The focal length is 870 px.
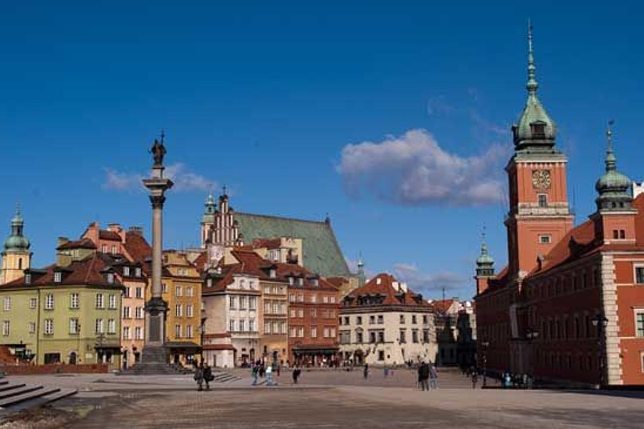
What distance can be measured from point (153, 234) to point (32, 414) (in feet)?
123

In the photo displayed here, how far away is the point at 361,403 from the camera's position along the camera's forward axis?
36.5 meters

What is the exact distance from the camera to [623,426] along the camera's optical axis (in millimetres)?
23497

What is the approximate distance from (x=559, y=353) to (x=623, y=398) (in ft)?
115

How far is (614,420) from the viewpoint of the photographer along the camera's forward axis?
84.0ft

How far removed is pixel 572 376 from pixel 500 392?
24.4 metres

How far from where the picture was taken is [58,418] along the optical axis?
28.5 metres

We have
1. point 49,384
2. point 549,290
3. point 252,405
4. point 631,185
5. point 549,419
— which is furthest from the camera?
point 549,290

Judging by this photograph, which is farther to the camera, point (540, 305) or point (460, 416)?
point (540, 305)

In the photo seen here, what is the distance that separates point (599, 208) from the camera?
61.2 meters

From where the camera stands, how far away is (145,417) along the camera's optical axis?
29565mm

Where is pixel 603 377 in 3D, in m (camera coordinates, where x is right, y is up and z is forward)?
(19.02, -11.03, 58.78)

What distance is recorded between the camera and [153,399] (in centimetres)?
3983

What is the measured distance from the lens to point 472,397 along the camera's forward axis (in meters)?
40.1

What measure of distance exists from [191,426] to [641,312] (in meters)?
40.9

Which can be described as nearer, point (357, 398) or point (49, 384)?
point (357, 398)

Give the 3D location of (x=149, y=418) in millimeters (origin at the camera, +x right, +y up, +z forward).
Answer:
(-5826, -6878, 29347)

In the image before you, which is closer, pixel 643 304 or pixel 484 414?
pixel 484 414

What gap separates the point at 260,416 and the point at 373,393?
18116 mm

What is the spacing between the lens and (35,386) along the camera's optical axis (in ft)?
139

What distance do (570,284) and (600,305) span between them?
8.80 meters

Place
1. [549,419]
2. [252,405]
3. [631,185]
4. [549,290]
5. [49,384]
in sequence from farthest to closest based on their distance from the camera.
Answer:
[549,290], [631,185], [49,384], [252,405], [549,419]

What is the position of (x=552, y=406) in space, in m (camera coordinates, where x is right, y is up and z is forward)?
(8.61, -7.18, 32.53)
